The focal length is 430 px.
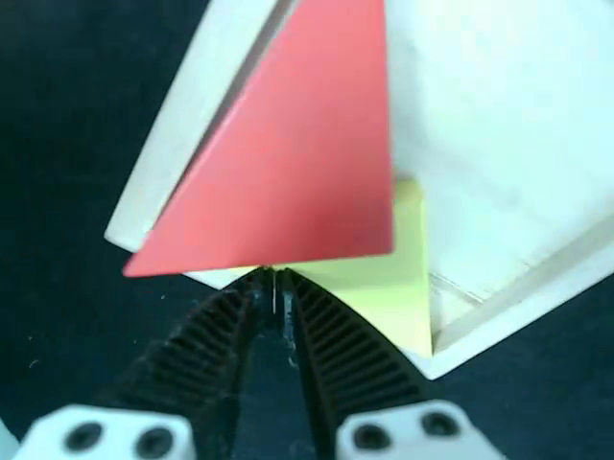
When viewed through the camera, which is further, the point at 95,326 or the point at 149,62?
the point at 95,326

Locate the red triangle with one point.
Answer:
(297,163)

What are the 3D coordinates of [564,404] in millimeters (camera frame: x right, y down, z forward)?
(114, 79, 189)

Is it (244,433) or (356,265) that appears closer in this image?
(356,265)

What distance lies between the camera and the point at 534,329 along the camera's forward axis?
15.6 centimetres

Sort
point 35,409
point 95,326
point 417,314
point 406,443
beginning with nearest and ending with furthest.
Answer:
point 406,443 → point 417,314 → point 95,326 → point 35,409

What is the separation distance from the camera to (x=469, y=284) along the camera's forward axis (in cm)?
14.0

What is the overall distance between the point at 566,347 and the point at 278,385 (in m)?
0.113

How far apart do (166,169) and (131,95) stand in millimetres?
20

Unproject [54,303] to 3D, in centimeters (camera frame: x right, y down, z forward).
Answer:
(-8.8, 2.8, 15.5)

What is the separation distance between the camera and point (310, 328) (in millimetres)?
103

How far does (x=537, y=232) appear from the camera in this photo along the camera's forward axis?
12.7 cm

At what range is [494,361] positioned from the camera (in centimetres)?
16.9

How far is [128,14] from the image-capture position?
0.306 ft

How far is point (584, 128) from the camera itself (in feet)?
0.351

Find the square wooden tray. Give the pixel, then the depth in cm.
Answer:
(177, 126), 10.8 cm

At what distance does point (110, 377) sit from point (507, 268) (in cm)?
16.1

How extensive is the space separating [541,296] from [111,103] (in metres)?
0.132

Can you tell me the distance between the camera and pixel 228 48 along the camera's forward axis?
0.315 feet
